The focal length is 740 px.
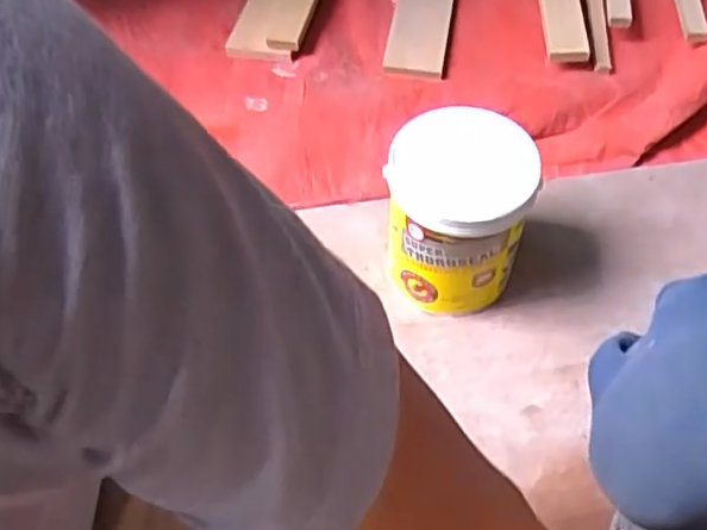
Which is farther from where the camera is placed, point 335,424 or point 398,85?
point 398,85

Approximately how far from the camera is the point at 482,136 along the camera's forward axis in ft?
2.763

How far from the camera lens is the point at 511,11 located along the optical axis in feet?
4.313

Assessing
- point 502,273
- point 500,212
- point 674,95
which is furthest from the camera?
point 674,95

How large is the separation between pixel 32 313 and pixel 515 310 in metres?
0.833

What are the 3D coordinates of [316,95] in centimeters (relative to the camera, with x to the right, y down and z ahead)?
(-6.0, -27.0, 118.9)

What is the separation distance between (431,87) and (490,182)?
43.3 cm

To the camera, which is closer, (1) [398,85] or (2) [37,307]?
(2) [37,307]

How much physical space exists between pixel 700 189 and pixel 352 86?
1.826 ft

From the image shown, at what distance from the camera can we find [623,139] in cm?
111.7

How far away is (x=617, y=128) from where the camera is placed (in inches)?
44.78

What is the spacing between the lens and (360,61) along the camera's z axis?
4.090 ft

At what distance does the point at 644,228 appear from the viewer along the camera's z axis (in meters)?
1.075

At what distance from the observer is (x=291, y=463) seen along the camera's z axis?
7.98 inches

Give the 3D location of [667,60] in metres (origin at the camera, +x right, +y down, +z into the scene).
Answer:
(0.512, -0.334, 1.194)

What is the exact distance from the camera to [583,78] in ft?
3.885

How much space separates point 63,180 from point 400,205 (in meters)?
0.687

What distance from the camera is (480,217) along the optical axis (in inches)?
31.31

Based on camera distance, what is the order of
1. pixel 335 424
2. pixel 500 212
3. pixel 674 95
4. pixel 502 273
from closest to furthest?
pixel 335 424 < pixel 500 212 < pixel 502 273 < pixel 674 95

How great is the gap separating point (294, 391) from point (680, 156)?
109.3cm

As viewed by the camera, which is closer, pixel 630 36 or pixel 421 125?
pixel 421 125

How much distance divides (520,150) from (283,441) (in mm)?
681

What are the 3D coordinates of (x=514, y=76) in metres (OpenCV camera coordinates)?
(0.264, -0.308, 1.205)
